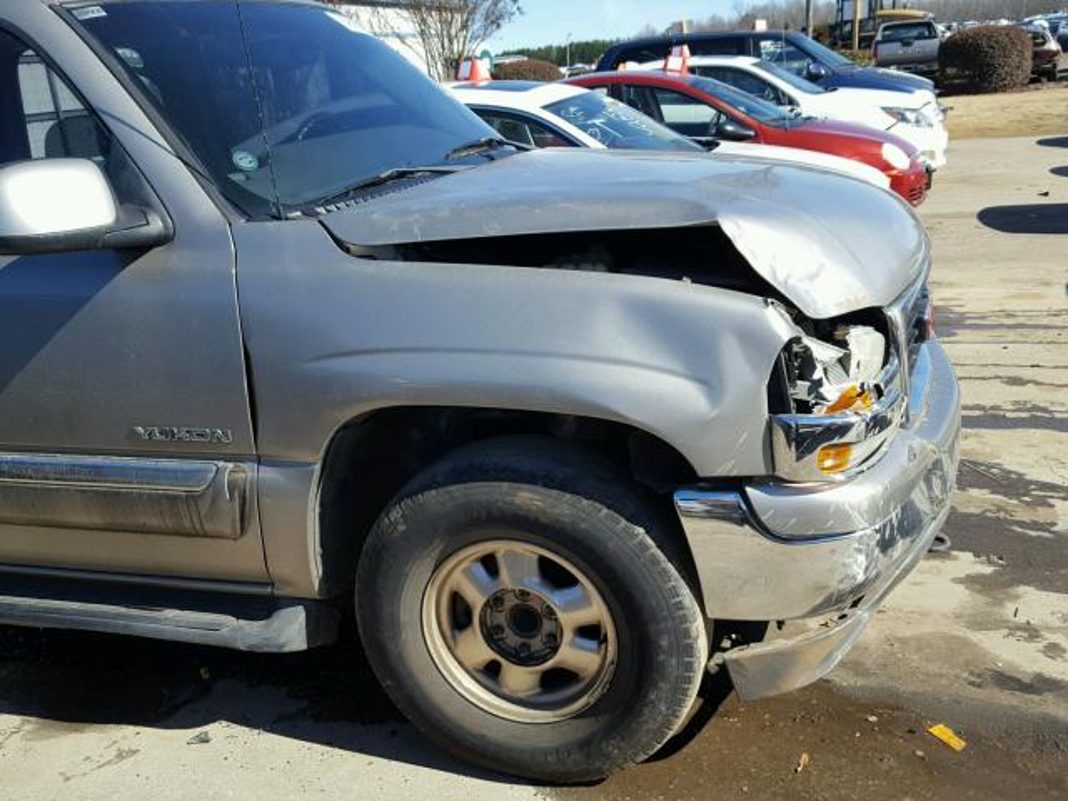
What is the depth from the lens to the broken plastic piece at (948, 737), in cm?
308.4
